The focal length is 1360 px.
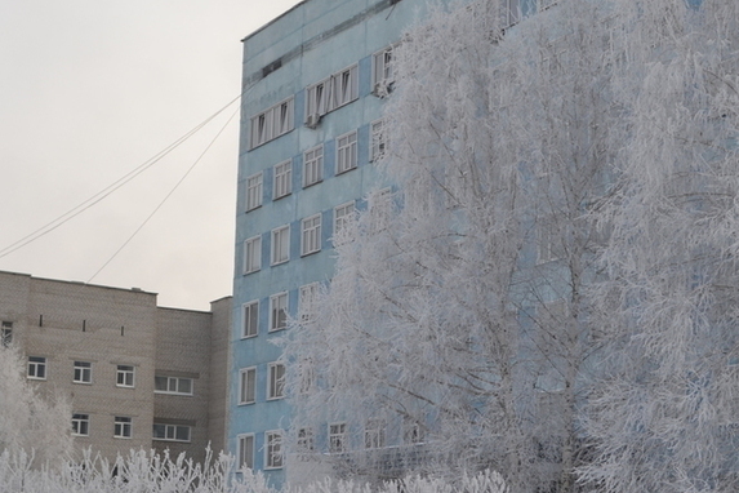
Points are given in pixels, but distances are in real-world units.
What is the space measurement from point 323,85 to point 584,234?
24860mm

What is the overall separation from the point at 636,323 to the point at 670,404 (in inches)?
85.5

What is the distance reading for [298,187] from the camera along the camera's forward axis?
165 feet

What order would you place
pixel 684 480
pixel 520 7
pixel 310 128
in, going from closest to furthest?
pixel 684 480 < pixel 520 7 < pixel 310 128

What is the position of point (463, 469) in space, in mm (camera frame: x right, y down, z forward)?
(1735, 4093, 24770)

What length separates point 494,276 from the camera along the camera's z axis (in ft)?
89.1

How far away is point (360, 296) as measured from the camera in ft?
92.9

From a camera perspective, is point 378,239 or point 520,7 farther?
point 520,7

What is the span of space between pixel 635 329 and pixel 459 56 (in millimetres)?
8272

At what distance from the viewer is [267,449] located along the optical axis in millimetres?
48660

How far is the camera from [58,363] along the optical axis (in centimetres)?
7397

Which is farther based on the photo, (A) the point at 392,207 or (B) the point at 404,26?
(B) the point at 404,26

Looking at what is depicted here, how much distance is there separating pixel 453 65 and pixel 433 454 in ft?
27.3

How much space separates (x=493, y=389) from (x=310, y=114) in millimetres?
24985

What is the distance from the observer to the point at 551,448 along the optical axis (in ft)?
86.5

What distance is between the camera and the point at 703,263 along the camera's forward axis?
22.3 m

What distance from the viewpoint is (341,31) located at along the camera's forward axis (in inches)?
1961

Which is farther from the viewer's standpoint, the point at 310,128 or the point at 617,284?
the point at 310,128

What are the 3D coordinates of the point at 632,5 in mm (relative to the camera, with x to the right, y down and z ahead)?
(4716, -4301, 24396)

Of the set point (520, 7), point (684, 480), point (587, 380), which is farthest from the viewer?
point (520, 7)

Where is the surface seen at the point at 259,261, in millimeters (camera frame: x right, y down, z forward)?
(-4196, 578, 52152)

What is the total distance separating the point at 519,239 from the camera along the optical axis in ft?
90.1

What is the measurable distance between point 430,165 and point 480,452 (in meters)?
6.29
